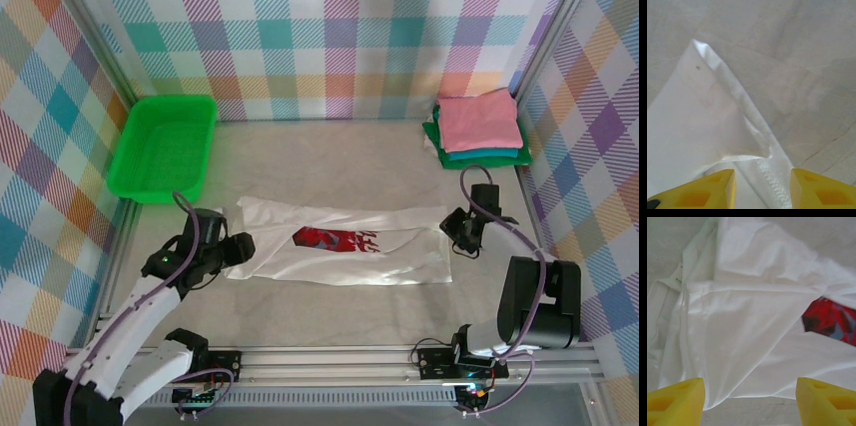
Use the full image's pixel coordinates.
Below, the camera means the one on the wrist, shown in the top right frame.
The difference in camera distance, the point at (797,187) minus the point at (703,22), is -6.3 centimeters.
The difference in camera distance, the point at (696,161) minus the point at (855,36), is 5.2 centimeters.
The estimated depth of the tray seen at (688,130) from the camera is 15.3 centimeters.
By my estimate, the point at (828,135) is 11.0 centimeters from the camera.
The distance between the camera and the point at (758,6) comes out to 11.9 centimeters.
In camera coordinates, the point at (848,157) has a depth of 10.6 centimeters.
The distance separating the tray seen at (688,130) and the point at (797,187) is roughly 10.4 centimeters.
